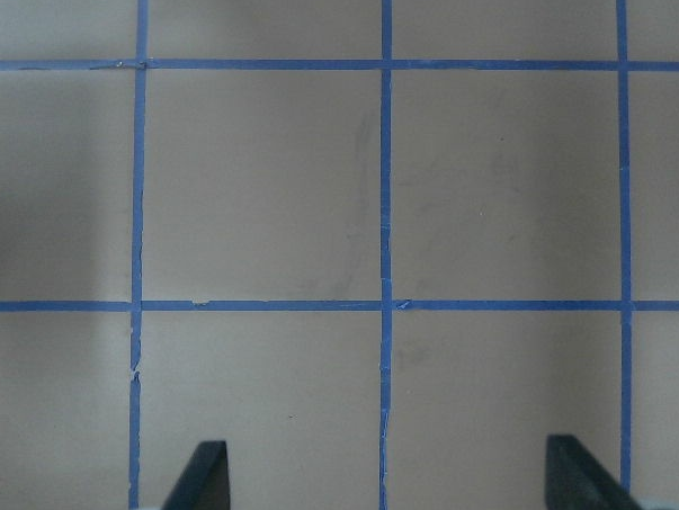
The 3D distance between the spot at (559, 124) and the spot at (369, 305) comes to 0.258 m.
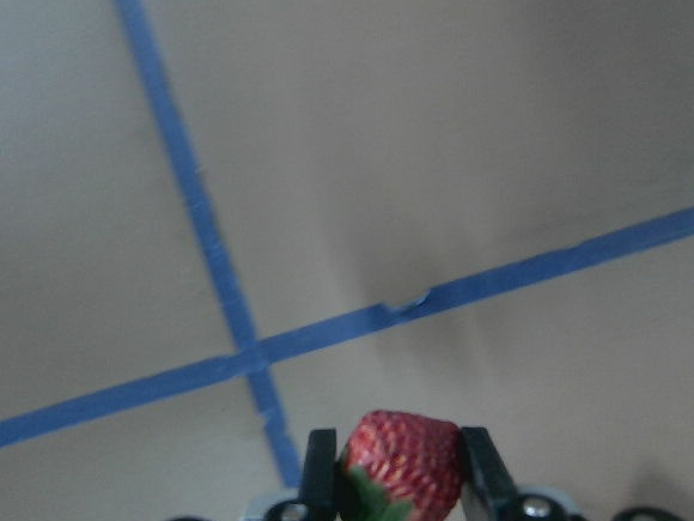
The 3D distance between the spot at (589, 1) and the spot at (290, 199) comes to 0.127 m.
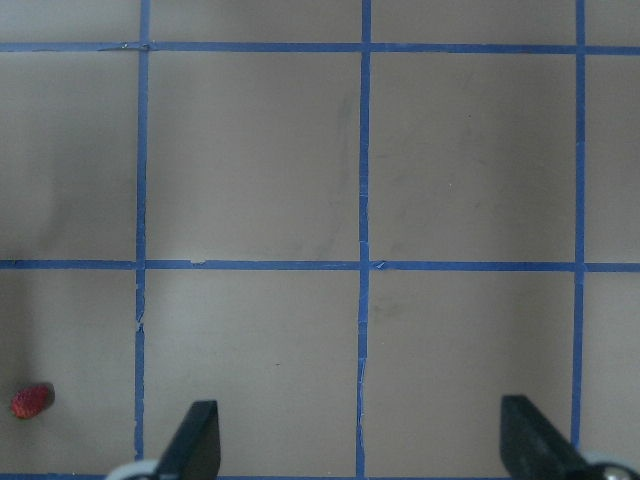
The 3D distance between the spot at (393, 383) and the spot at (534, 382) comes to 0.155 m.
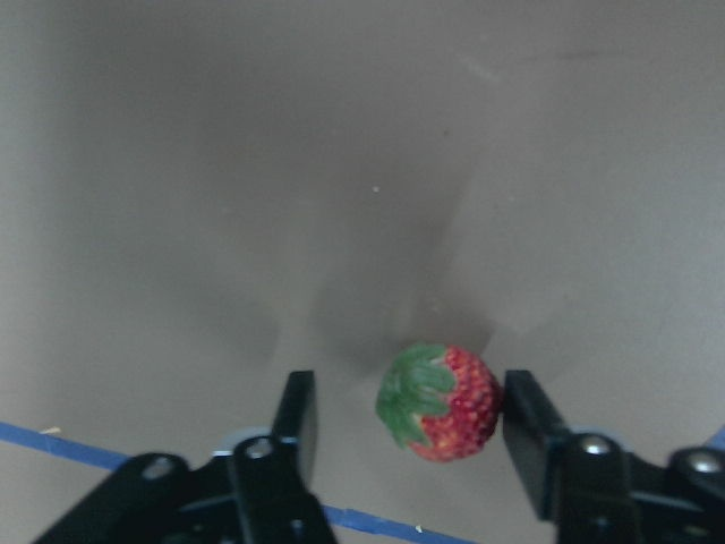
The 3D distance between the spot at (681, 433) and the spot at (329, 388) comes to 0.113 m.
